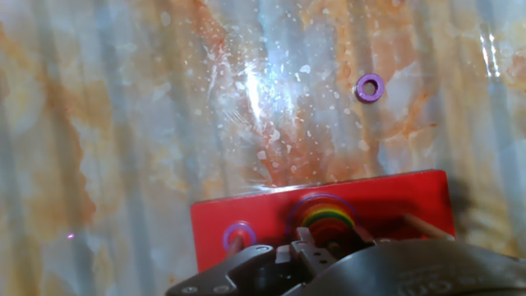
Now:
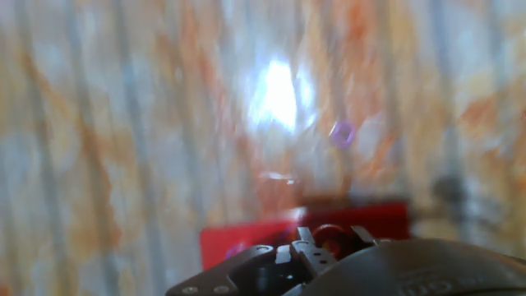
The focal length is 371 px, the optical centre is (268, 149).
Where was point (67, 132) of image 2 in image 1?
[28, 84]
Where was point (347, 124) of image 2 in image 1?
[374, 75]
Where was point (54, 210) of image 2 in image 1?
[11, 180]
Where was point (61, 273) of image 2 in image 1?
[19, 258]
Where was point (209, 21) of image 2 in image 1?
out of view
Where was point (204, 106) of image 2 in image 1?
[199, 53]
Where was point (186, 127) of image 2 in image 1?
[177, 79]
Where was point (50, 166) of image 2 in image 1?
[6, 125]
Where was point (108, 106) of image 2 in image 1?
[80, 51]
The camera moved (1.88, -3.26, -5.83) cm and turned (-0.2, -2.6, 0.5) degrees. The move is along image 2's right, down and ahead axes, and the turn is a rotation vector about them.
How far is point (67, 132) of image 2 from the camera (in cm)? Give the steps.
Same point in image 1: (28, 84)
Lens distortion: small
Corrected for the turn = (28, 84) rotated by (0.2, 2.6, -0.5) degrees = (51, 86)
Disparity in y = 86 - 132 = -46 px
Pixels from centre = 86 - 149 = -63 px
Depth = (focal length * move down - pixels from centre * move ahead) / disparity = (371 * (-3.26) - (-63) * (-5.83)) / (-46) = (-1209.46 - 367.29) / (-46) = -1576.75 / (-46) = 34.3 cm
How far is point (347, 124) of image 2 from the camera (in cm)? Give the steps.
Same point in image 1: (374, 75)
Lens distortion: small
Corrected for the turn = (374, 75) rotated by (0.2, 2.6, -0.5) degrees = (392, 72)
Disparity in y = 72 - 124 = -52 px
Pixels from centre = 72 - 149 = -77 px
Depth = (focal length * move down - pixels from centre * move ahead) / disparity = (371 * (-3.26) - (-77) * (-5.83)) / (-52) = (-1209.46 - 448.91) / (-52) = -1658.37 / (-52) = 31.9 cm
